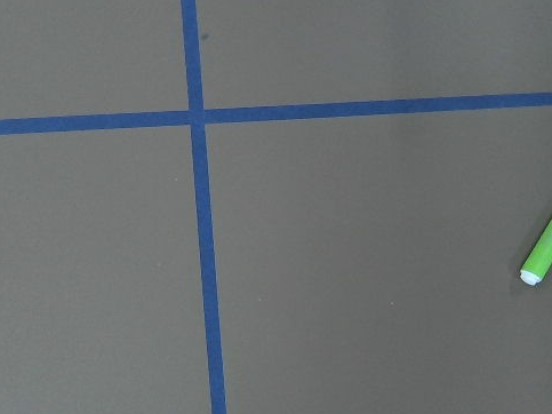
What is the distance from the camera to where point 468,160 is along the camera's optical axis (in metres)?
0.393

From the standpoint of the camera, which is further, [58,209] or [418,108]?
[418,108]

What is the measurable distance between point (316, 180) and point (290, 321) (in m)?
0.103

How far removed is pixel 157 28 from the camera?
36.8cm

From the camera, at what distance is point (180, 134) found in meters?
0.369

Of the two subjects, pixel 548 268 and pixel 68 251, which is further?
pixel 548 268

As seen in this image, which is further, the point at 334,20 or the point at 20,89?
the point at 334,20

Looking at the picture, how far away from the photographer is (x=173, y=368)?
368mm

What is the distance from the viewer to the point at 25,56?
0.358 metres

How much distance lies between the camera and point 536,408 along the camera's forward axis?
1.304 ft

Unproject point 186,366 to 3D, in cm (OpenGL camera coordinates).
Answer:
(-6.2, -11.1, -36.9)

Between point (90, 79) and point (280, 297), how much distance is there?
0.200m

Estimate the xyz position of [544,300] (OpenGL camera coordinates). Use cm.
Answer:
(20.3, -7.0, -39.9)

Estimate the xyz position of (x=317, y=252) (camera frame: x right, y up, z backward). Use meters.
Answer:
(0.029, -0.032, -0.380)

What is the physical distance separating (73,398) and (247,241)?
0.159 meters

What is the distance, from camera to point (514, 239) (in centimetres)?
39.7

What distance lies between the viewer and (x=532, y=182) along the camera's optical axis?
1.307 feet

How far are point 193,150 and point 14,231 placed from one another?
13.2 cm

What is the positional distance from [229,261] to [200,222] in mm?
34

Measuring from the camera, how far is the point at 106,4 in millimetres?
364

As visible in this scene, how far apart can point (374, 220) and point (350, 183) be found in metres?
0.032
